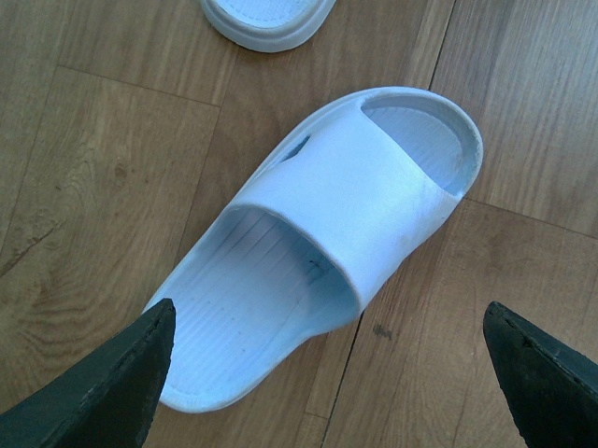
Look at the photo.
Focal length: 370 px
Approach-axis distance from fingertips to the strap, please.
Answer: 9.6 cm
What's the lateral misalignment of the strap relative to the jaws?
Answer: 1.5 cm to the right
